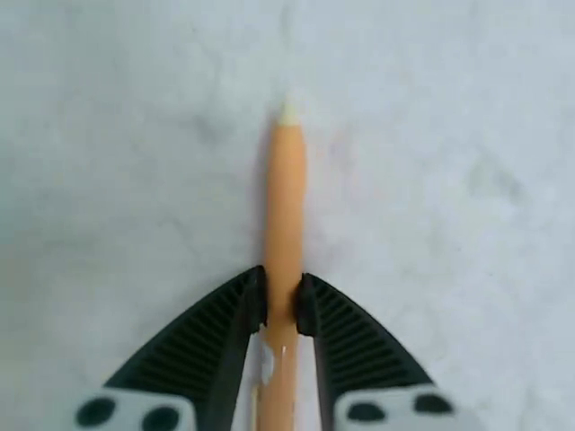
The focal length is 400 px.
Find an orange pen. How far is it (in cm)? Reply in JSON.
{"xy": [286, 197], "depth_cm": 12.3}
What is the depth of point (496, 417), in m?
0.144
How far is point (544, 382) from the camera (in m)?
0.142
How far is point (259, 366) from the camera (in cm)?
13.5
